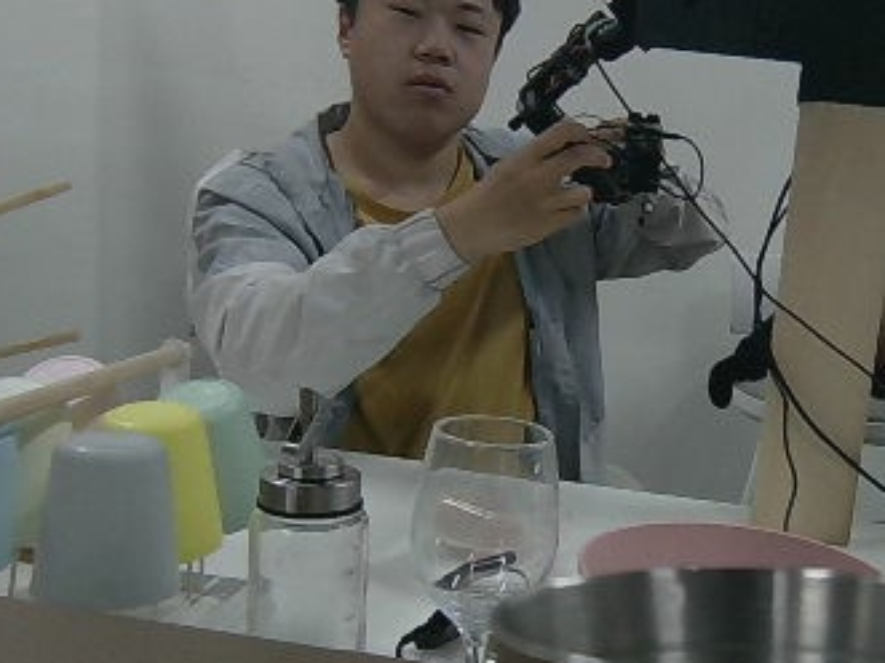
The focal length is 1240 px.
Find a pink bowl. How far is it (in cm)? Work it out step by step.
Location: (632, 549)
Edge pixels: (581, 550), (838, 550)
Span in pixels = 838 - 581 = 257 px
True span ≈ 17.3 cm
Distance from the camera = focal length × true span / span in pixels = 1240 × 17.3 / 257 = 83.5 cm
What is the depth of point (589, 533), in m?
1.096
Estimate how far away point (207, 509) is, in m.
0.742
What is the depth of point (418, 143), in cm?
129.4
